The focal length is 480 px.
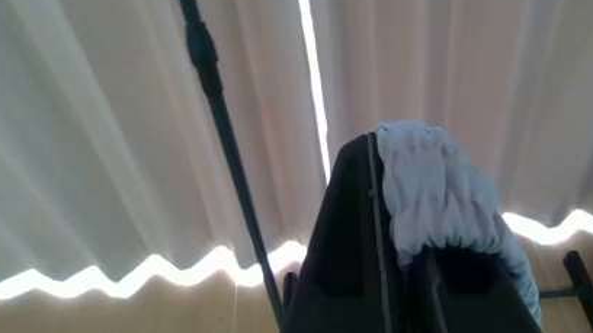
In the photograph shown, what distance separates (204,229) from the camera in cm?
132.5

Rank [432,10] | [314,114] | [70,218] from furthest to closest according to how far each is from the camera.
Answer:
1. [70,218]
2. [314,114]
3. [432,10]

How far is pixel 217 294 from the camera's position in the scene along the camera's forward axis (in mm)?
1329

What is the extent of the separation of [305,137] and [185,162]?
0.30 meters

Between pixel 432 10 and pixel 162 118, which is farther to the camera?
pixel 162 118

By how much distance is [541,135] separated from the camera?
107.0cm

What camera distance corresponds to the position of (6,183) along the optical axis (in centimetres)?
119.3

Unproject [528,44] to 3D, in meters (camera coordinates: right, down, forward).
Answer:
(0.467, -0.247, 0.908)

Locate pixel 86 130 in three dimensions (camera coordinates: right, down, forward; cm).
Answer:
(-45.7, -7.9, 109.1)

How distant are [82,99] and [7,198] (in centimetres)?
38.6

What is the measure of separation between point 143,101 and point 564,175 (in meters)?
1.02

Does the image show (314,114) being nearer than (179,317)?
Yes

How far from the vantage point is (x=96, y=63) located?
96.7 centimetres

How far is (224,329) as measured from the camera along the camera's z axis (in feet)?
4.12

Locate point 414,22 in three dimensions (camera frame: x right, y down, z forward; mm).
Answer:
(229, -278, 895)

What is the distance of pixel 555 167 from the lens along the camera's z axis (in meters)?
1.13

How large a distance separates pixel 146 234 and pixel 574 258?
117.3 cm

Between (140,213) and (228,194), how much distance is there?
0.26m

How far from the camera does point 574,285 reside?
3.812ft

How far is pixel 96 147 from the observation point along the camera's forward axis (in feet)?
3.69

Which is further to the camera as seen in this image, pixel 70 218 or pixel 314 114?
pixel 70 218

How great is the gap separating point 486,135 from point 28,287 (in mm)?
1335

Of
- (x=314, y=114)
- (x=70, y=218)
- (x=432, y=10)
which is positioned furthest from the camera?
(x=70, y=218)
